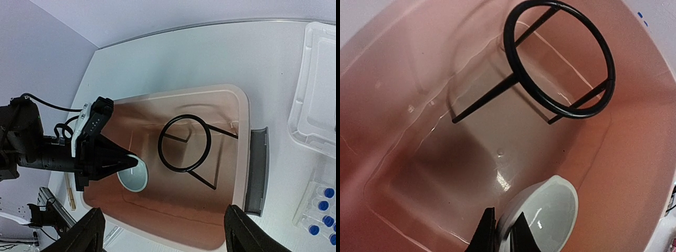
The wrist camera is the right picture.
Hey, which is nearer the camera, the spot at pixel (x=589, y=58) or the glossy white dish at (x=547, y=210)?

The glossy white dish at (x=547, y=210)

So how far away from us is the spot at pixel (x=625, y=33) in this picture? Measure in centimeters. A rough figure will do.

About 12 centimeters

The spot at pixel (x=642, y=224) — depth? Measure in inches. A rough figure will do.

About 4 inches

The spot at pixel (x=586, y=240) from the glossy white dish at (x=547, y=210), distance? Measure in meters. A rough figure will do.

About 0.08 meters

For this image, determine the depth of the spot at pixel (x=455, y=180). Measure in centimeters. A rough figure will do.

About 19 centimeters

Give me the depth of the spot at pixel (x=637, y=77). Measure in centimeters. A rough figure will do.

About 15 centimeters

